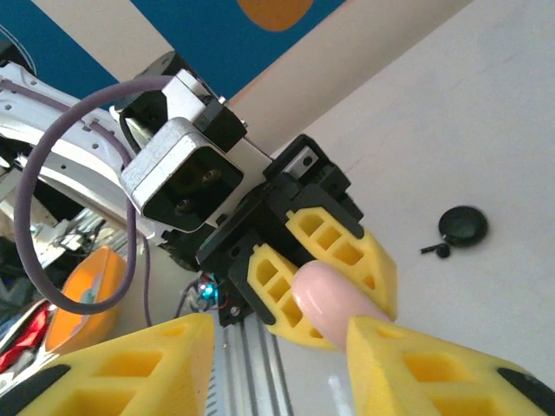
> If you read the image row by row starting at the bottom edge, which of the black disc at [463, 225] or the pink earbud at [328, 299] comes up first?
The pink earbud.
> In the camera's view, which way would the black disc need to slide to line up with the pink earbud at [328, 299]: right or left?
Left.
> In the camera's view, should the gripper head right or left to get from the black disc to the pink earbud at [328, 299]?
Left.
> Would a camera move just long enough to touch the pink earbud at [328, 299] be too short to touch the black disc?
Yes.
